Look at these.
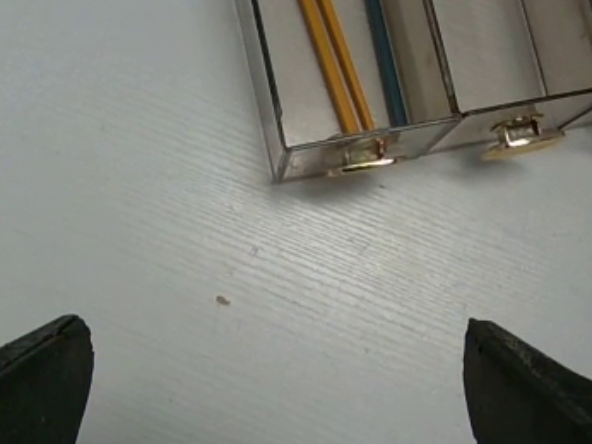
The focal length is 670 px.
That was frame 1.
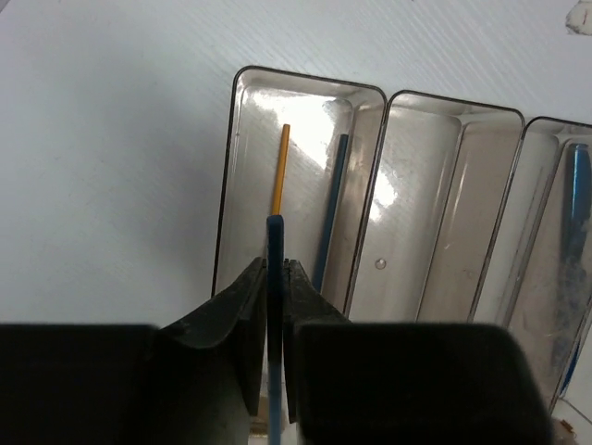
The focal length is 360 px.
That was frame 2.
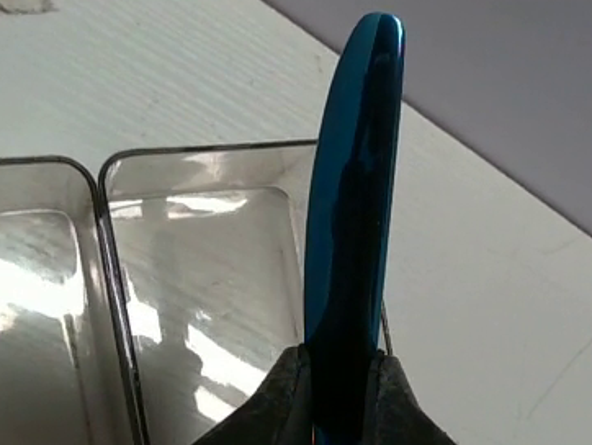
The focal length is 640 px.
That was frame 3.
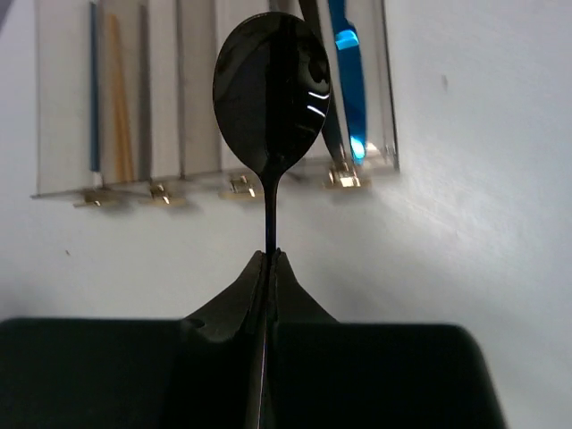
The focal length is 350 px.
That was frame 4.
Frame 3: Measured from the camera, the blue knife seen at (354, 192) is 0.126m away.
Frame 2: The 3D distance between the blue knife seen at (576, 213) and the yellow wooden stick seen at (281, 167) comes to 0.229m.
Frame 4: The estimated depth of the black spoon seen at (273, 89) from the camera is 0.117m.
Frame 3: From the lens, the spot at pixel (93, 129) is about 0.237m away.
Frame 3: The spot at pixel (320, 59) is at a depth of 0.273m.
